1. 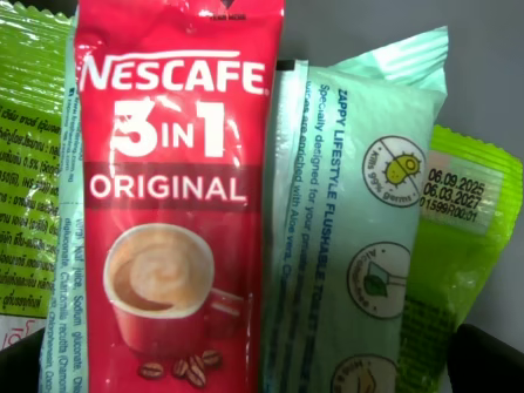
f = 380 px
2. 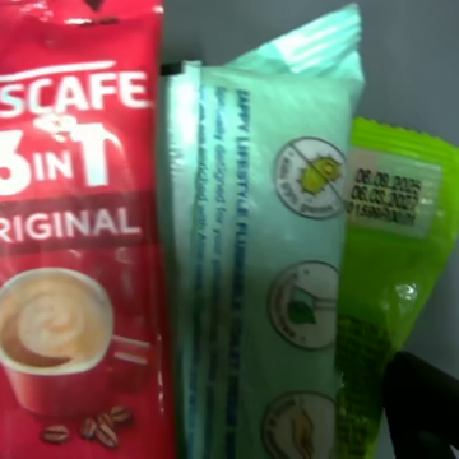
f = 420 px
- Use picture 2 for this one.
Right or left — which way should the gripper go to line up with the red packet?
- Left.
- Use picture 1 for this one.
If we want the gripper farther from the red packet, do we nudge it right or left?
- Right.
